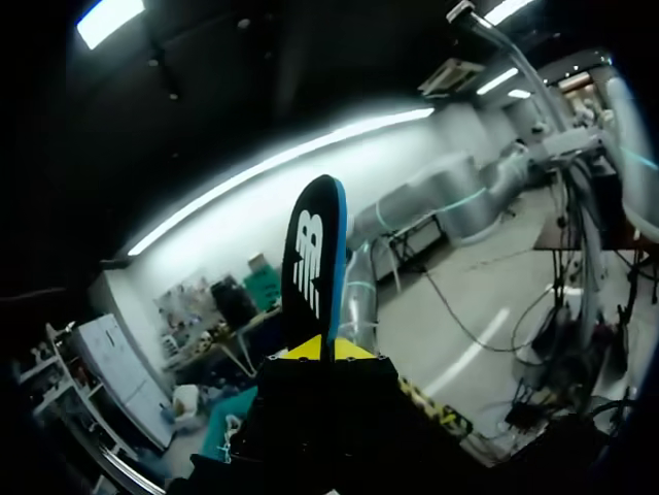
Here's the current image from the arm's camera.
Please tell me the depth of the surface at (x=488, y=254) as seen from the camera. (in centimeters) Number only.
242
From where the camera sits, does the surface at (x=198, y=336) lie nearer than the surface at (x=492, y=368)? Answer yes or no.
No
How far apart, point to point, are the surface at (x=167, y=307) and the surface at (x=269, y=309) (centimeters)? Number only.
186
